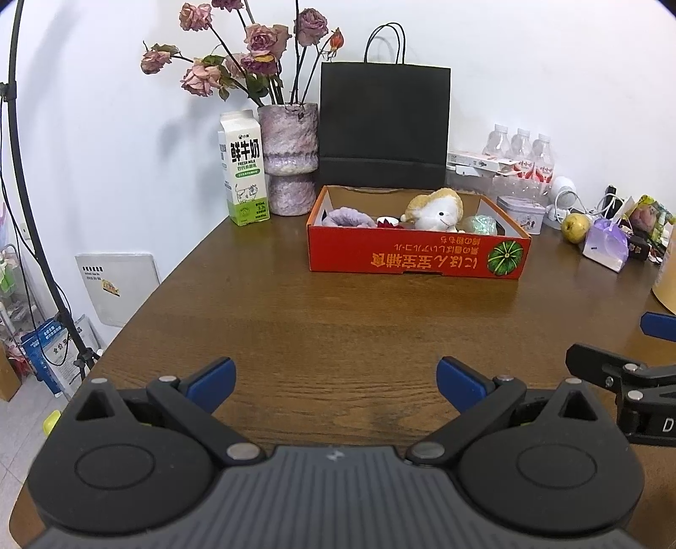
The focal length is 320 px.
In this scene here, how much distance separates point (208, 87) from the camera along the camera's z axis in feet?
1.399

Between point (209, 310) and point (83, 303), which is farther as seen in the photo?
point (83, 303)

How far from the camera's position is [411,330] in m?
0.334

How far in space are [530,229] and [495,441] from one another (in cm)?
67.1

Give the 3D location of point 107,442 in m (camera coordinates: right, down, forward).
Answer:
(-0.052, 0.036, 0.050)

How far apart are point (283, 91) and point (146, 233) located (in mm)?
587

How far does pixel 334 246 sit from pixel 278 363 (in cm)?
18.5

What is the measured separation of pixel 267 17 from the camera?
1.689 ft

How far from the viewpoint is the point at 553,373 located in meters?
0.262

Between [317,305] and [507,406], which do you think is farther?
[317,305]

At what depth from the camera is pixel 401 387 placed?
267 millimetres

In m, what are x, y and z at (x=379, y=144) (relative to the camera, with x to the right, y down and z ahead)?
(0.082, -0.263, 0.561)

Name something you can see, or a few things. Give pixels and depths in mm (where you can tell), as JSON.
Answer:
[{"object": "lamp stand", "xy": [25, 203]}, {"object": "brown wooden table", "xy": [338, 330], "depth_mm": 337}, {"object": "shiny greenish ball", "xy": [480, 224], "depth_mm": 478}, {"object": "red cardboard box", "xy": [418, 258], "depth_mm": 419}, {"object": "black paper bag", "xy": [385, 127], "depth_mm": 543}, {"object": "milk carton", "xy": [244, 169], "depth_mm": 562}]

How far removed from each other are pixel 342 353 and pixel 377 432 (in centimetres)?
9.6

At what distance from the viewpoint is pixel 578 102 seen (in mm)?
519

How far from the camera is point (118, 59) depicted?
21.74 inches

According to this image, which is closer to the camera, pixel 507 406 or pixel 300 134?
pixel 507 406

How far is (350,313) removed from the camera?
1.184 ft
